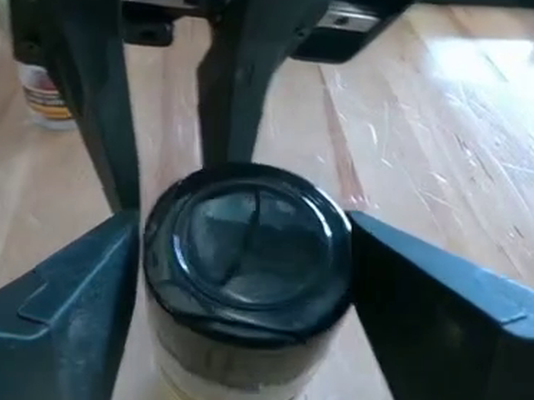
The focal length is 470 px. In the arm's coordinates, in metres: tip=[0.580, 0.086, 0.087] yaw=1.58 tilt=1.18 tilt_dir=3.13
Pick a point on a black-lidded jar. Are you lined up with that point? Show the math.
Black-lidded jar: pixel (247, 265)
Going straight down, the gripper lands at: (244, 230)
Offset right in the image ≈ -0.001 m
Offset up in the image ≈ -0.017 m
Image right, in the arm's axes = (cos(yaw), sin(yaw)) = (cos(1.58), sin(1.58)) = (-0.009, 1.000)
Image up, in the arm's axes = (-sin(yaw), cos(yaw)) = (-1.000, -0.009)
Move = offset right × image right + offset up × image up = -0.001 × (-0.009, 1.000) + (-0.017) × (-1.000, -0.009) = (0.017, -0.001) m
Target = tip + move = (0.580, 0.086) + (0.017, -0.001) = (0.597, 0.085) m
Distance to move = √(0.017² + (-0.001)²) = 0.017 m
Lined up (within 0.02 m)? 0.017 < 0.02, so yes
